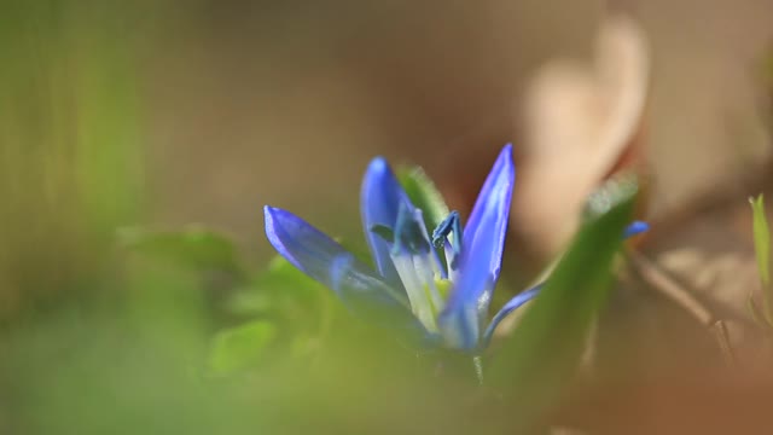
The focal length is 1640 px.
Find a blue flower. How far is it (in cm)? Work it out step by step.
Pixel: (413, 257)
Opposite edges: (268, 239), (645, 228)
Size in the image = sqrt((645 - 268)^2 + (239 - 228)^2) = 377 px
True size ≈ 2.8 cm
Depth = focal length * true size / size in the image = 1640 * 2.8 / 377 = 12.2 cm
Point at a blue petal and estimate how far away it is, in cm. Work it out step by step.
Pixel: (480, 255)
Opposite edges: (455, 344), (509, 144)
Size in the image = sqrt((509 - 455)^2 + (344 - 144)^2) = 207 px
True size ≈ 1.5 cm
Depth = focal length * true size / size in the image = 1640 * 1.5 / 207 = 11.9 cm
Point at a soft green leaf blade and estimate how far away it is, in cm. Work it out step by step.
Pixel: (564, 311)
Opposite edges: (513, 431), (629, 178)
Size in the image = sqrt((629 - 513)^2 + (431 - 178)^2) = 278 px
True size ≈ 2.0 cm
Depth = focal length * true size / size in the image = 1640 * 2.0 / 278 = 11.8 cm
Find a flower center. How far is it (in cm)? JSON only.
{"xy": [423, 261], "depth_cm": 12.2}
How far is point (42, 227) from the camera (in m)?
0.16
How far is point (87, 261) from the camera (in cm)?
15.8
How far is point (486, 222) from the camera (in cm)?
12.0
